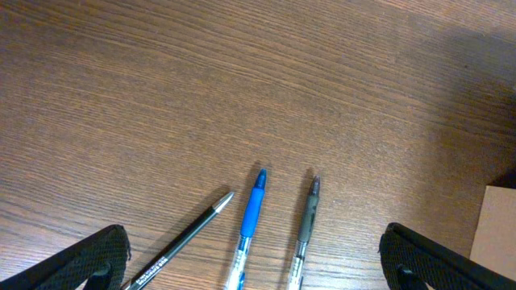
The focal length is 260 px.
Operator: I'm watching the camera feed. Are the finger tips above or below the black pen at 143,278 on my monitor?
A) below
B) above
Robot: B)
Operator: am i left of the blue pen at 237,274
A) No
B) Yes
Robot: A)
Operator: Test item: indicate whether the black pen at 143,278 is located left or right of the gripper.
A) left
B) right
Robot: A)
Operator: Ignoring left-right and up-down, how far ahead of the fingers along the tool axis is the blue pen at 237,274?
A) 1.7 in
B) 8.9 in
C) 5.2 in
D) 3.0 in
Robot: D)
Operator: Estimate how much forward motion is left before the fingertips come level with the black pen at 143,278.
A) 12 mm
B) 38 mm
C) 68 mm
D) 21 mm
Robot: C)
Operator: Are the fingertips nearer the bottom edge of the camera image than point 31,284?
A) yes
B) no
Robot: B)
